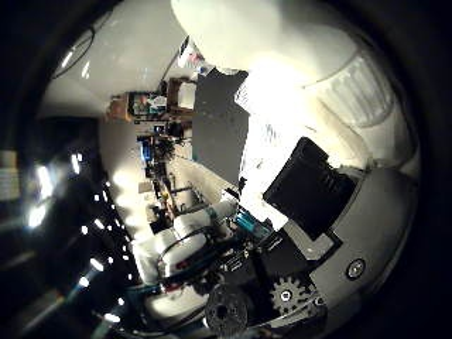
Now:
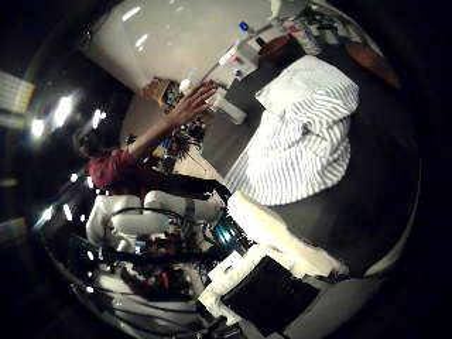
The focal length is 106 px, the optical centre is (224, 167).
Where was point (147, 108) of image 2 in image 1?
[118, 129]
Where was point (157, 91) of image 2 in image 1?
[120, 109]
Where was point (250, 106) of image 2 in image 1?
[231, 108]
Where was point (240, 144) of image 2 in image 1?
[235, 151]
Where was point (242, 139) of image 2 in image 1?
[234, 145]
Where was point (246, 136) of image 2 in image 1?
[238, 142]
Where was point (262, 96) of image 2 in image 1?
[241, 99]
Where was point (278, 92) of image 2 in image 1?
[258, 93]
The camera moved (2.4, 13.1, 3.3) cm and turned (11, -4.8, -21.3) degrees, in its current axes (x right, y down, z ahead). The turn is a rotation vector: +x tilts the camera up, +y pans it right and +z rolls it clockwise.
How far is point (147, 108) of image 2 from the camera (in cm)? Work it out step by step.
Same point in image 1: (118, 129)
Lens distortion: too large to triangulate
Depth ≈ 421.0 cm
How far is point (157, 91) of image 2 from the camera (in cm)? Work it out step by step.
Same point in image 1: (120, 109)
Lens distortion: too large to triangulate
Depth ≈ 159.7 cm
